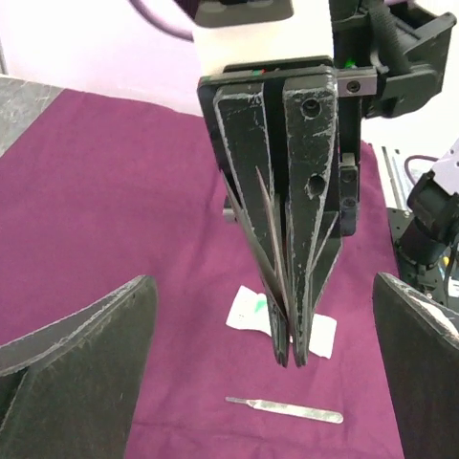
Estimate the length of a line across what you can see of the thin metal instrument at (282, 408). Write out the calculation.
Real size ≈ 12.5 cm
Endpoints: (225, 398), (342, 419)
Apparent size = √((342 − 225)² + (419 − 398)²) = 119 px
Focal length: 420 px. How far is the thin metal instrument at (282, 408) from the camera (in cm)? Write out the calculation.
Depth = focal length × real size / apparent size = 420 × 12.5 / 119 = 44.1 cm
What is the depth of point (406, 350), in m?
0.111
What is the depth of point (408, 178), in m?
0.794
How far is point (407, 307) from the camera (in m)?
0.111
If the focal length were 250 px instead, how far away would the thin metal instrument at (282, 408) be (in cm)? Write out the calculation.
Depth = focal length × real size / apparent size = 250 × 12.5 / 119 = 26.3 cm
